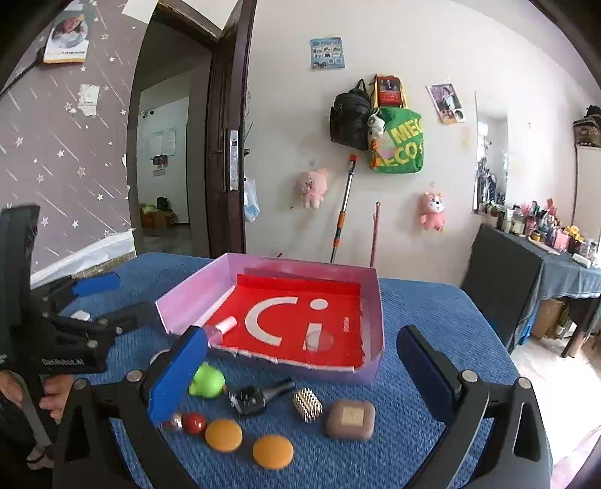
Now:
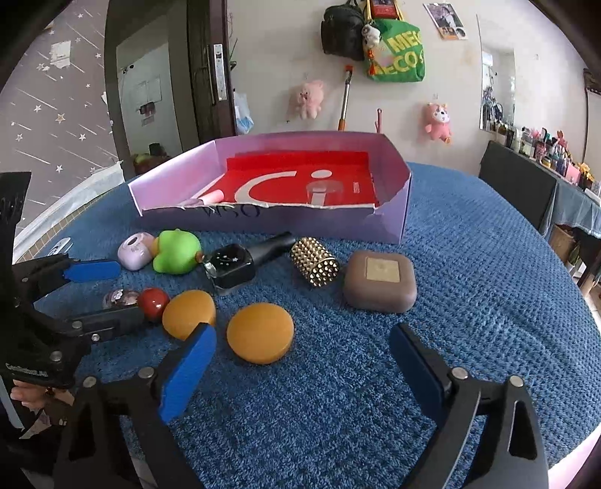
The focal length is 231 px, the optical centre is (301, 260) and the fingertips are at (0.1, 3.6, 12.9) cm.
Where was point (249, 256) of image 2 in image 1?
[263, 397]
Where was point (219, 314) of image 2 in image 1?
[242, 434]
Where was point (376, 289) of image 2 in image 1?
[346, 429]
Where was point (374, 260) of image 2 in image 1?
[348, 408]
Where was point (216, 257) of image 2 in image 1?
[240, 396]
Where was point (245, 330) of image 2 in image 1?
[264, 451]
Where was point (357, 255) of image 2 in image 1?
[337, 403]
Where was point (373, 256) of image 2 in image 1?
[348, 404]
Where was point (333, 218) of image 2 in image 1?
[323, 374]
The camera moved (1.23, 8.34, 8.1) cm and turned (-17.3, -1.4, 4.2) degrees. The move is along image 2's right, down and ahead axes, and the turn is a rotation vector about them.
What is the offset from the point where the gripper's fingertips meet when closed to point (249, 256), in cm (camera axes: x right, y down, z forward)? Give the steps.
Match in image 1: (263, 397)
Lens distortion: too large to triangulate
Depth by eye ≈ 16.7 cm
Right of the camera = (x − centre x) × depth / focal length = (249 − 301) × 16.7 / 231 = -3.8 cm
Down from the camera = (y − centre y) × depth / focal length = (256 − 260) × 16.7 / 231 = -0.3 cm
Offset = (right, down, depth) − fingertips = (-3.8, -0.3, 16.7) − (0.1, 3.6, 12.9) = (-3.9, -3.9, 3.8) cm
Between the fingers? no
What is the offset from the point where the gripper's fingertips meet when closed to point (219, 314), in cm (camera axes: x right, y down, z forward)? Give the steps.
Match in image 1: (242, 434)
Lens distortion: too large to triangulate
Depth by eye ≈ 14.9 cm
Right of the camera ≈ -5.6 cm
Down from the camera ≈ 3.7 cm
Offset = (right, down, depth) − fingertips = (-5.6, 3.7, 14.9) − (0.1, 3.6, 12.9) = (-5.7, 0.1, 2.0) cm
Between the fingers? no
